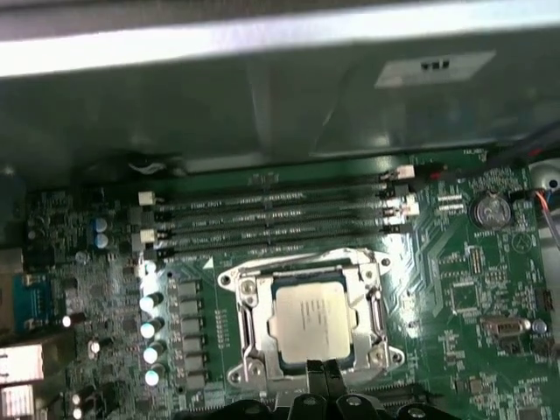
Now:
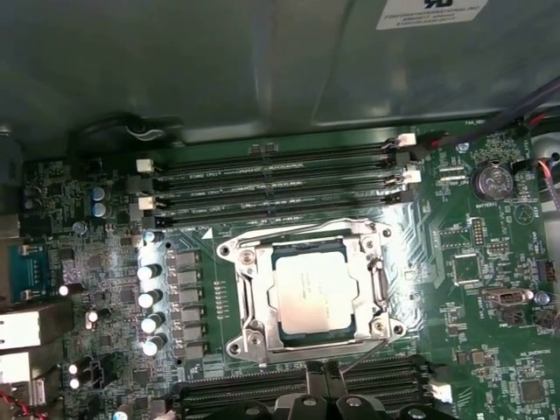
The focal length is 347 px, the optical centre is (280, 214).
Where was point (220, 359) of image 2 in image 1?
[220, 387]
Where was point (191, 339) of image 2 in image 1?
[192, 367]
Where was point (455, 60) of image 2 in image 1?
[453, 106]
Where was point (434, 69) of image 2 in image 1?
[432, 112]
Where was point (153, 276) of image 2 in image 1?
[155, 305]
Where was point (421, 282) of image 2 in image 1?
[419, 310]
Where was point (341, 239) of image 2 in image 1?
[341, 269]
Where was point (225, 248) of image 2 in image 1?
[226, 278]
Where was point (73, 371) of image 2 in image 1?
[76, 401]
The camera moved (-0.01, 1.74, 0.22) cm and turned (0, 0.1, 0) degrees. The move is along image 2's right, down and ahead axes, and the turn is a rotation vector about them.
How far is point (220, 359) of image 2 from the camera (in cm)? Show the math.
Match in image 1: (220, 387)
Lens distortion: small
With the camera's turn undone = (220, 387) rotated by (0, -0.1, 0) degrees = (219, 387)
Parallax in y = 387 - 359 = 28 px
Pixels from centre = 387 - 214 = 173 px
Depth = (focal length * move down - pixels from centre * move ahead) / parallax = (347 * 1.74 - 173 * 0.22) / 28 = (603.78 - 38.06) / 28 = 565.72 / 28 = 20.2 cm
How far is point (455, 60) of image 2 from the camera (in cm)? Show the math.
Match in image 1: (453, 106)
Lens distortion: small
With the camera's turn undone = (453, 106) rotated by (0, -0.1, 0) degrees = (452, 106)
Parallax in y = 106 - 60 = 46 px
Pixels from centre = 106 - 214 = -108 px
Depth = (focal length * move down - pixels from centre * move ahead) / parallax = (347 * 1.74 - (-108) * 0.22) / 46 = (603.78 - (-23.76)) / 46 = 627.54 / 46 = 13.6 cm
